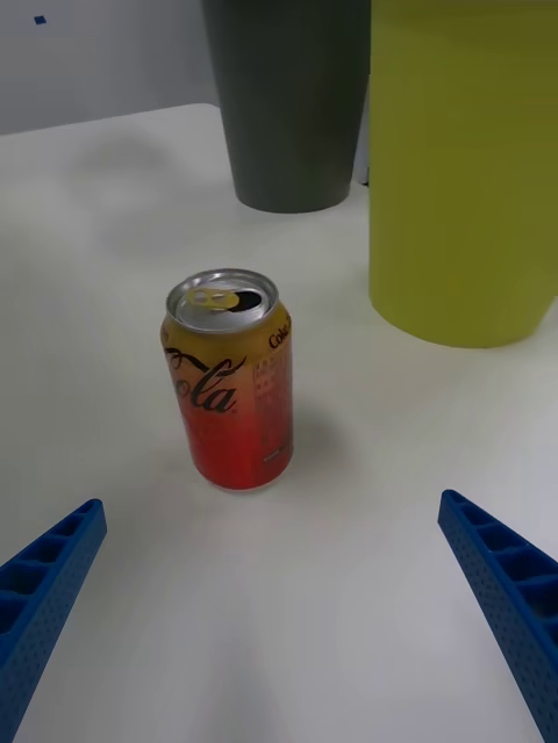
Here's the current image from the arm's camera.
* **the can - width:** 64 millimeters
* **camera range to the green bin:** 289 millimeters
